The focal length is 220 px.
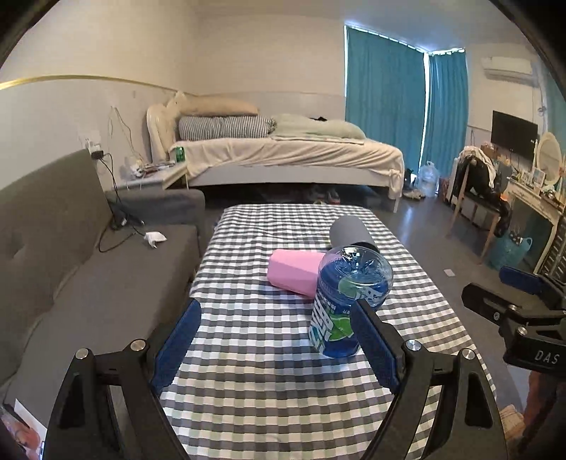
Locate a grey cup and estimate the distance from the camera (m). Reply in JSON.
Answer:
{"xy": [350, 231], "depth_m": 0.322}

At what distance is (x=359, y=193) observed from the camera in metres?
2.045

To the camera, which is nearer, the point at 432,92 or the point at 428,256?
the point at 428,256

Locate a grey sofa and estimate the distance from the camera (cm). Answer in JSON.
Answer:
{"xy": [88, 268], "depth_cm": 62.1}

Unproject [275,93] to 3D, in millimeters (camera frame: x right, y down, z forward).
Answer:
(2, -2068, 2511)

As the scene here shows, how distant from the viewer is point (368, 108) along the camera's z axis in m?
2.646

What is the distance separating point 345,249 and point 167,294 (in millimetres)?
582

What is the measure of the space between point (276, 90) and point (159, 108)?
5.904 ft

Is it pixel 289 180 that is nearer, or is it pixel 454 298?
pixel 454 298

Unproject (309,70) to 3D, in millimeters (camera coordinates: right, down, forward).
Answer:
(493, -2437, 2345)

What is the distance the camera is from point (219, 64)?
2213 mm

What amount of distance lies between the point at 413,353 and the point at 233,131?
72.50 inches

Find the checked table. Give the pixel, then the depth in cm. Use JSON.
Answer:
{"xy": [268, 389], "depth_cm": 18.2}

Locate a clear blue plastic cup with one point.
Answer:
[345,300]

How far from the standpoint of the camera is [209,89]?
2.400 meters

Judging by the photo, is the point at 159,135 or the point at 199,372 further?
the point at 159,135

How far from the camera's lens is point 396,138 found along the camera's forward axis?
2.864 meters

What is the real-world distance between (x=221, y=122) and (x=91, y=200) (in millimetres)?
1256

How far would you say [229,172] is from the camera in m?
1.591

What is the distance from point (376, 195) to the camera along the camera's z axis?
2016mm

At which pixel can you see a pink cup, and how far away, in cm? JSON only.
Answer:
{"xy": [293, 270], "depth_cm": 27.7}

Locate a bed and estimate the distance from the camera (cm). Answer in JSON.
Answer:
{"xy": [290, 152], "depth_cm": 156.0}

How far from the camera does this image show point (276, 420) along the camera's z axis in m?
0.152
